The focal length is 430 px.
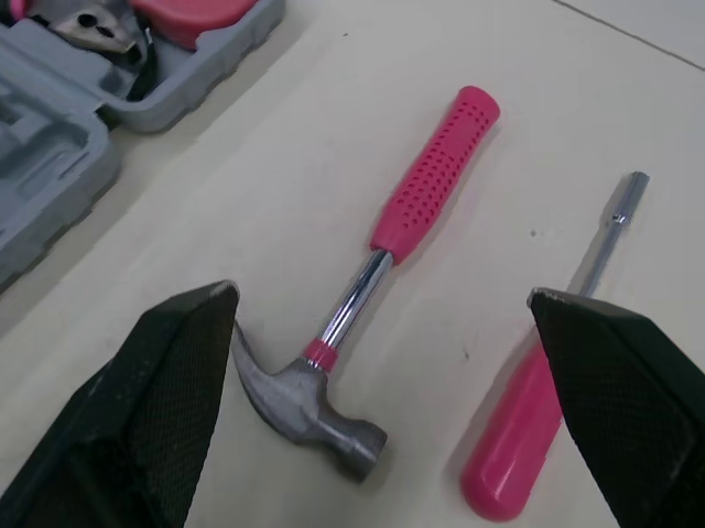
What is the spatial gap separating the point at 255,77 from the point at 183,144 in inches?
2.02

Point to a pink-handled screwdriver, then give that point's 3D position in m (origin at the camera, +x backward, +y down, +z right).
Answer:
(518, 463), at (-0.145, 0.066, 0.057)

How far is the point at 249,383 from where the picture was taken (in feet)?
0.51

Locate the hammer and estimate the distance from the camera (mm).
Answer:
(424, 187), 186 mm

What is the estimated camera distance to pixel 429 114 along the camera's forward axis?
0.21 metres

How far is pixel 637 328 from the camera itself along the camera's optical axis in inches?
2.79

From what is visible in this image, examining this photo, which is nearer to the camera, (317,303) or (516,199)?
(317,303)

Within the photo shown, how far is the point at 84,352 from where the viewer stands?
0.16 metres

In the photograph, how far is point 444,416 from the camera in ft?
0.53

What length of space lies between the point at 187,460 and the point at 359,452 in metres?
0.09

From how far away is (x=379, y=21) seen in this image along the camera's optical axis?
0.774 ft

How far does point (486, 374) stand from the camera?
167 millimetres

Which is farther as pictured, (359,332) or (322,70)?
(322,70)

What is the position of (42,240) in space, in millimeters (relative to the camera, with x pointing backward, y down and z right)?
(-165, -12, -118)

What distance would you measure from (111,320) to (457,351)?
134 mm

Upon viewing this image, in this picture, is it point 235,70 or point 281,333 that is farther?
point 235,70

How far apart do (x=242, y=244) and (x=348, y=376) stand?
0.07 metres

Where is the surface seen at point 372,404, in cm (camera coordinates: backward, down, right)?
(-16.0, 5.0, 0.8)

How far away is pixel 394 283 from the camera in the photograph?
17.9 centimetres
